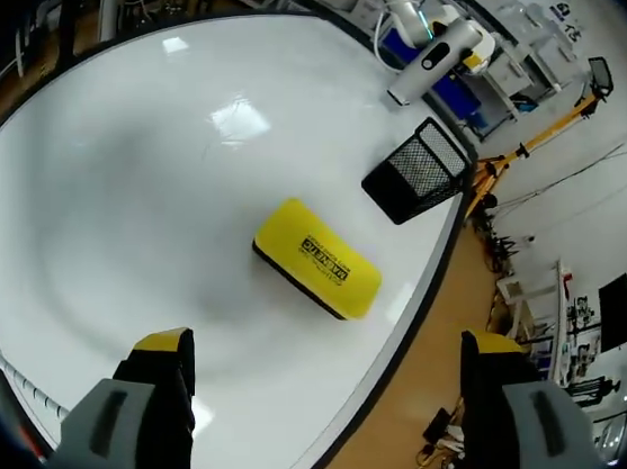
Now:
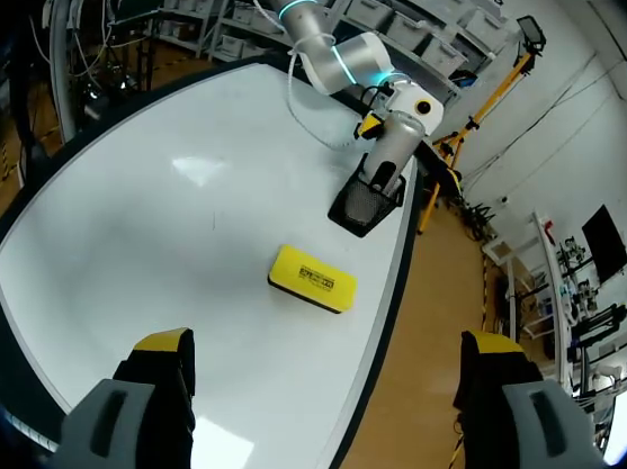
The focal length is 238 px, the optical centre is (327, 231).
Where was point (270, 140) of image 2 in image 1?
[312, 83]
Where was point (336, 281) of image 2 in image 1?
[351, 273]
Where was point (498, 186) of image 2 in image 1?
[528, 223]
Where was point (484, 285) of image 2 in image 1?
[489, 320]
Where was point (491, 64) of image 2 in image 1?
[554, 97]
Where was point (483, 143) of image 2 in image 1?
[526, 175]
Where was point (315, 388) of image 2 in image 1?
[278, 416]
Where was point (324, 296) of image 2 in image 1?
[329, 290]
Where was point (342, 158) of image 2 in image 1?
[394, 126]
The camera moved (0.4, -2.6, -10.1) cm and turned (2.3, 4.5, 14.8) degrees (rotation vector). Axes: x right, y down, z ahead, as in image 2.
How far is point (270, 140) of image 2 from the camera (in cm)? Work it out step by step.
In image 1: (312, 83)
Lens distortion: too large to triangulate
Depth ≈ 42.1 cm
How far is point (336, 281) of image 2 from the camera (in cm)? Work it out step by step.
In image 1: (351, 273)
Lens distortion: small
Without the rotation = (351, 273) rotated by (-2.3, -4.5, -14.8) degrees = (344, 277)
Shift in x = 344 - 336 = 8 px, too small to triangulate
Depth ≈ 29.5 cm
